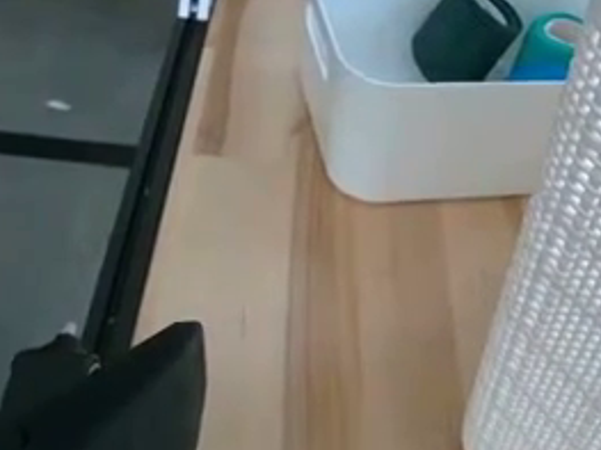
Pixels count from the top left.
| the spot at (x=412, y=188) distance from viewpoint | 37.8 cm. |
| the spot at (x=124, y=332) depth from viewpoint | 31.6 cm. |
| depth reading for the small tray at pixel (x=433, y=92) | 33.2 cm. |
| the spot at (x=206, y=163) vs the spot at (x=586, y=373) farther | The spot at (x=206, y=163). |
